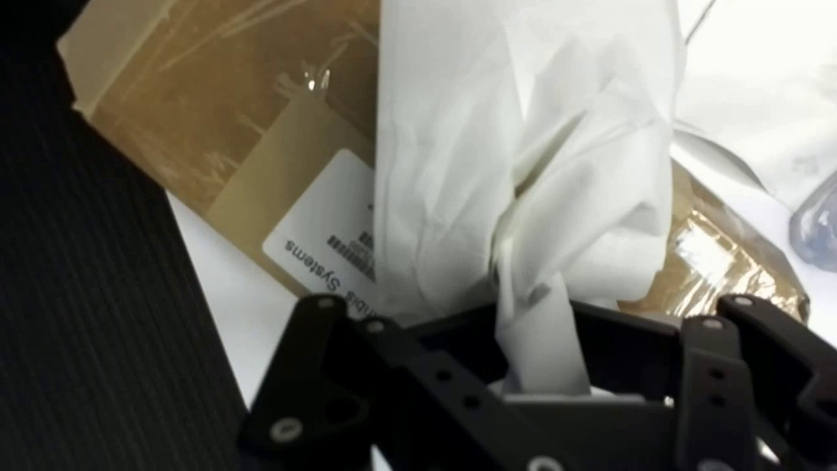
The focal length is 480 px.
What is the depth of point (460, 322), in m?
0.12
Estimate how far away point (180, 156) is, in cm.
17.8
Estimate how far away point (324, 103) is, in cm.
17.2
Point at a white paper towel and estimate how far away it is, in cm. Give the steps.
Position in the image: (527, 84)
Edges: (376, 189), (670, 198)
Size in the image = √((670 - 376)² + (198 - 189)²) = 294 px
Actual size ≈ 8.2 cm
Distance from the camera = focal length × actual size / size in the image = 480 × 8.2 / 294 = 13.4 cm
